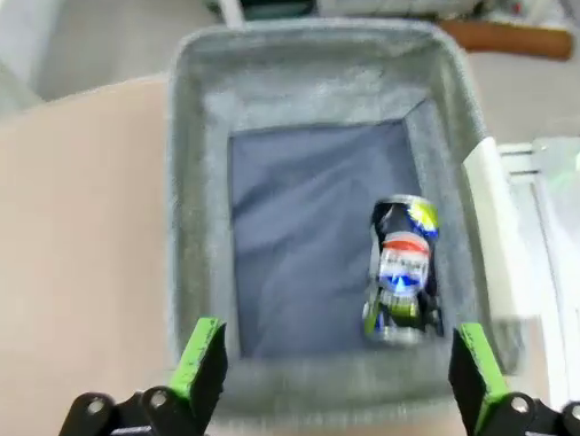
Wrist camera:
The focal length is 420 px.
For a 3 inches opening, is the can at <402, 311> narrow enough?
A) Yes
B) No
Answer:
A
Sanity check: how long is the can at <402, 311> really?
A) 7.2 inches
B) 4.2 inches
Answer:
B
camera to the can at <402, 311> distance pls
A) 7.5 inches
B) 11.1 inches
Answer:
B
